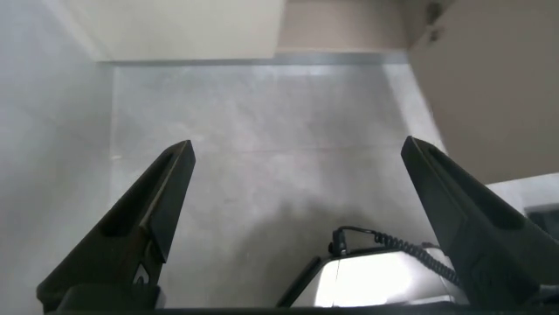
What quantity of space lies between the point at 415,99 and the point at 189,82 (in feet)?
2.305

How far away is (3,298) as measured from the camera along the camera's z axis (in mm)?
406

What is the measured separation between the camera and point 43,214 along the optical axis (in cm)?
48.6

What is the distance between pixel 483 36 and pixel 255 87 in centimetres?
56.3

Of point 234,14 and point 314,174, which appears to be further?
point 314,174

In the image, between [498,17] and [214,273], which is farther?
[214,273]

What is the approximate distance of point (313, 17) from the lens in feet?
2.531

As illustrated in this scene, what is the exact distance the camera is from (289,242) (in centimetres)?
75.8

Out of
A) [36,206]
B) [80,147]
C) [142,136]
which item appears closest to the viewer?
[36,206]

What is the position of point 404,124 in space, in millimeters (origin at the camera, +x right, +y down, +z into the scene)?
(390, -112, 880)

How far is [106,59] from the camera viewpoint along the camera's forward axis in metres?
0.695

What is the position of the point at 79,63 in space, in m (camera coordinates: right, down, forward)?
(-0.428, -0.208, 0.602)

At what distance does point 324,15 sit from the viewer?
778mm

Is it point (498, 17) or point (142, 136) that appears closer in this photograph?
point (498, 17)

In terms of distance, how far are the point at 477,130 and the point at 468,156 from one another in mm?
69

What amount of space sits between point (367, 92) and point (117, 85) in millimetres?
736

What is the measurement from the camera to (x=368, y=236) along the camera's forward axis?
0.570m

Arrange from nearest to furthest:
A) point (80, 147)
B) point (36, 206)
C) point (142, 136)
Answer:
point (36, 206)
point (80, 147)
point (142, 136)

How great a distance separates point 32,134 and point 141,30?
0.296 metres

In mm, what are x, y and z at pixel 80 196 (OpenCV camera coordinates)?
(-424, 76, 600)

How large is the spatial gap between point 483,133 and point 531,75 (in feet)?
0.493

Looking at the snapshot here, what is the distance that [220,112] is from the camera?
2.689 ft

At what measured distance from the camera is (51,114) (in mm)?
509
